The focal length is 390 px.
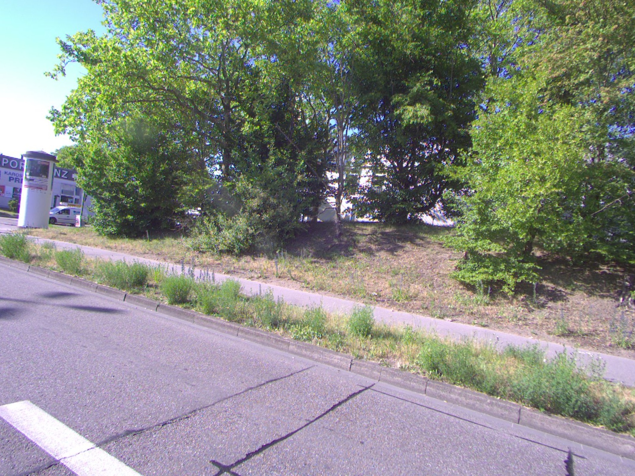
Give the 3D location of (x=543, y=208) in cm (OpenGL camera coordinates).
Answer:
(568, 72, -998)

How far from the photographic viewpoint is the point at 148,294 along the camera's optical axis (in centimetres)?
780

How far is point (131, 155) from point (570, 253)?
1581 cm

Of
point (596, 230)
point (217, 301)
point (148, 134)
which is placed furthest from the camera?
point (148, 134)

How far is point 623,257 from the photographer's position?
8.63 meters

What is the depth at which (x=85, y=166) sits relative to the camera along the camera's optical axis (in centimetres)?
1800

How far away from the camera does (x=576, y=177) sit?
901cm

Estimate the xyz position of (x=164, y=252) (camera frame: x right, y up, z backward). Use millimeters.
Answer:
(-5803, -511, -14737)

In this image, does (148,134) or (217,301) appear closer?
(217,301)

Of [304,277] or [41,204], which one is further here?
[41,204]

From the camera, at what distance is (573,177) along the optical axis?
358 inches

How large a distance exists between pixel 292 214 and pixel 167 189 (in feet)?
19.6

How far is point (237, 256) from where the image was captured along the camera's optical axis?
13843mm

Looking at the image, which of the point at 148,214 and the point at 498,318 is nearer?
the point at 498,318

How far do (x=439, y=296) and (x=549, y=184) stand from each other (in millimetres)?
3496

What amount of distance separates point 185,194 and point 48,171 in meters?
10.9

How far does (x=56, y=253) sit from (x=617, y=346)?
13888mm

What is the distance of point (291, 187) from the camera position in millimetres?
15763

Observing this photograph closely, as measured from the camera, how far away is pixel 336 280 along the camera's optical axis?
34.7 ft

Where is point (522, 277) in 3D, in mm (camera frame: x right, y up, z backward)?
(5358, -991, -10326)

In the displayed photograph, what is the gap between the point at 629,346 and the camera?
7296 mm

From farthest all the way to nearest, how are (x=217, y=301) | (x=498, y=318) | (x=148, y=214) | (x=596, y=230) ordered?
(x=148, y=214) > (x=596, y=230) > (x=498, y=318) > (x=217, y=301)

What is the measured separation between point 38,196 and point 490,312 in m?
22.6
